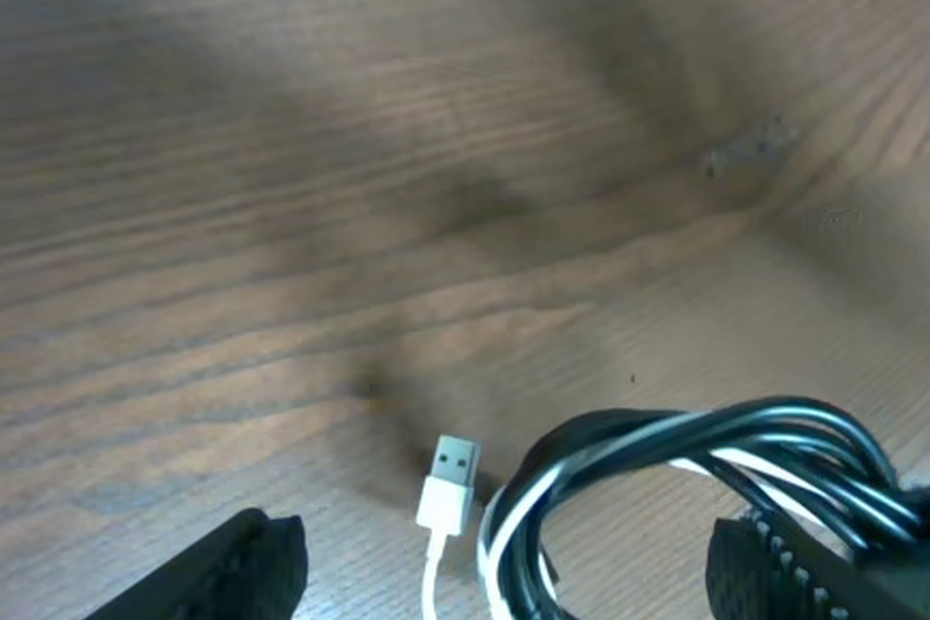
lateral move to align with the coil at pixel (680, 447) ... 4 cm to the right.
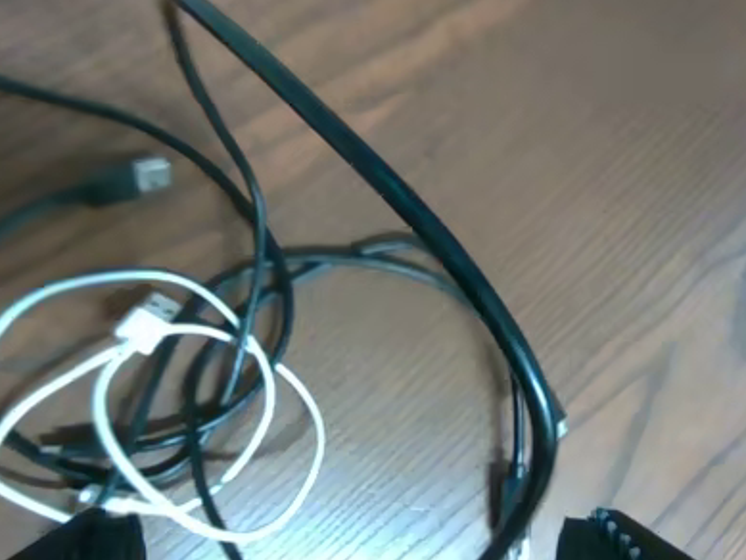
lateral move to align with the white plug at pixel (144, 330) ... 8 cm to the left.
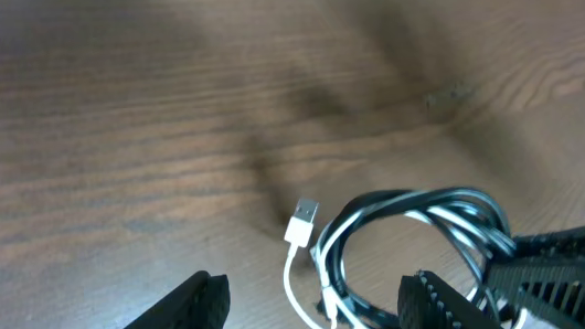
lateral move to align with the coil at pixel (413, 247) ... 10 cm to the right.
